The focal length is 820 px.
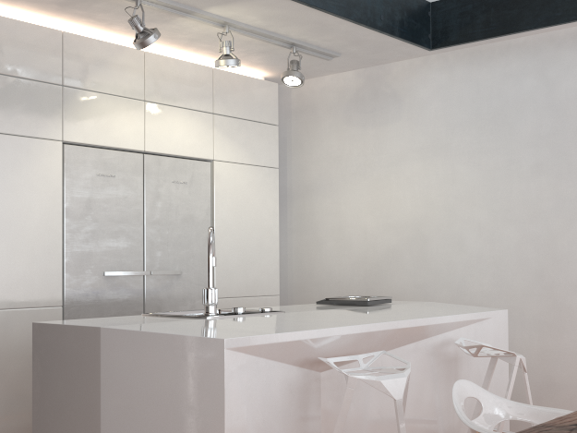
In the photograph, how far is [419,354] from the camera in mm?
3852

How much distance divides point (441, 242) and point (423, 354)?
1.54m

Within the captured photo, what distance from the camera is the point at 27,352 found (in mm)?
4403

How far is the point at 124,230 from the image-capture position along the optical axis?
4.92 m

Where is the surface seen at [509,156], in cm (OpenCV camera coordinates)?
(136, -37, 500)

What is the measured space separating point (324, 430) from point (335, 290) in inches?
98.7

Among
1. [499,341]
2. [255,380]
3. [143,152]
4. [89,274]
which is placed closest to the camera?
[255,380]

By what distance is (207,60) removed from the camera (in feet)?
18.3

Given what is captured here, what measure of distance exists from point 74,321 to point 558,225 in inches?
112

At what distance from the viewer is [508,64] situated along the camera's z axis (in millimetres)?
5029

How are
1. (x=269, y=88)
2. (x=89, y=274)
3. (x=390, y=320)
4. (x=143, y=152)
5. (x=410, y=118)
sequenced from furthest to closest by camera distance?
(x=269, y=88) → (x=410, y=118) → (x=143, y=152) → (x=89, y=274) → (x=390, y=320)

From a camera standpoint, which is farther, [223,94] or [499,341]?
[223,94]

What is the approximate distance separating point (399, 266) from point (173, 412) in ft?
9.40

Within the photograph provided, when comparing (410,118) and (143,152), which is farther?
(410,118)

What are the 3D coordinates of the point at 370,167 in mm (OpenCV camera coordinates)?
(574, -341, 5703)

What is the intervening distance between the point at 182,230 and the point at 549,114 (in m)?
2.38

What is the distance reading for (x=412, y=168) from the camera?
5.47 metres

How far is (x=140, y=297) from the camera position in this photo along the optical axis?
499cm

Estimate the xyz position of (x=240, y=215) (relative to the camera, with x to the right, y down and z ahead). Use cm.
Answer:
(-33, -1, 563)

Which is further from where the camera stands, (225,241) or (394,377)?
(225,241)

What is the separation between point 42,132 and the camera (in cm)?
454

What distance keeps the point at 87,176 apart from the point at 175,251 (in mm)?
774

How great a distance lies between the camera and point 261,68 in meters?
5.81
